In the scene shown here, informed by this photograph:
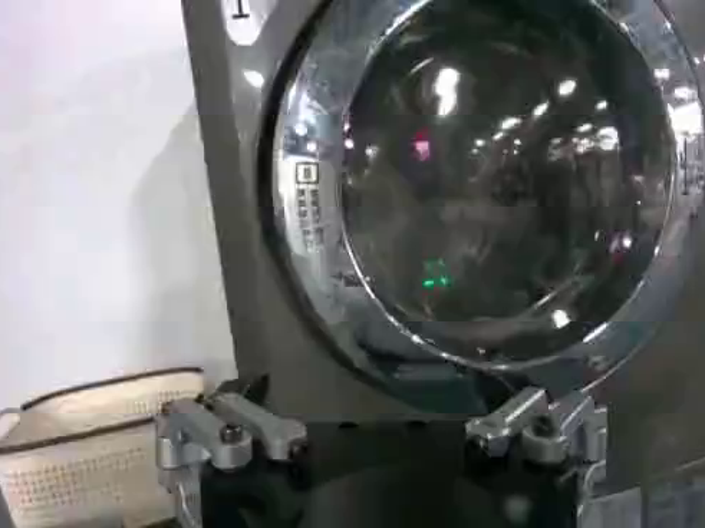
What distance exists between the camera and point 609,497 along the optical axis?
0.640 metres

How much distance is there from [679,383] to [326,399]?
48.9 centimetres

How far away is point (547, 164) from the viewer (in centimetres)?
60.5

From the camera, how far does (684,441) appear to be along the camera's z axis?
2.159 feet

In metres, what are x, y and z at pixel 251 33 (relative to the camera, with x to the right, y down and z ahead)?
(-0.111, -0.254, 0.523)

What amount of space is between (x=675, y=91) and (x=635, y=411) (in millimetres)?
413

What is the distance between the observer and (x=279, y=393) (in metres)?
0.578

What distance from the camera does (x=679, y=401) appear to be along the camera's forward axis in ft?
2.131

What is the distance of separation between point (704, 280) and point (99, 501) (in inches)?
43.00

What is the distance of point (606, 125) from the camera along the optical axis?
588 mm

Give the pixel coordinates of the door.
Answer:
[511,172]

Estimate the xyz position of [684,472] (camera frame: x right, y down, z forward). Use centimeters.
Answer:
(47.2, 29.7, 66.3)

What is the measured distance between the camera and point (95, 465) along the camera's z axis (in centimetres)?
88.7

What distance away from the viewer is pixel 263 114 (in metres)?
0.536

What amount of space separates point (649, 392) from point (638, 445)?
0.076 metres
